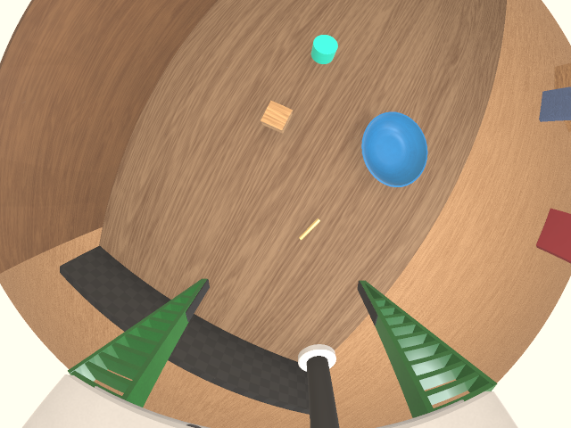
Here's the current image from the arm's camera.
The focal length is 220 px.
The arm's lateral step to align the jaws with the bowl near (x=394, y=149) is 190 mm right.
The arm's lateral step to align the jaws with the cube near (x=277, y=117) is 16 mm left.
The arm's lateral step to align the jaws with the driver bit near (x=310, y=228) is 38 mm right.
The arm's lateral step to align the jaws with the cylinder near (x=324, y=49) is 58 mm right.
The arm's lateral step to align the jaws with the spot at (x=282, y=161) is 10 mm left.
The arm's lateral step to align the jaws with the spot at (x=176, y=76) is 212 mm left.
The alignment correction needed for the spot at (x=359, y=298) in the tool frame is 147 mm right and 190 mm down.
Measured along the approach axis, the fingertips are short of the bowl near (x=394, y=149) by 255 mm.
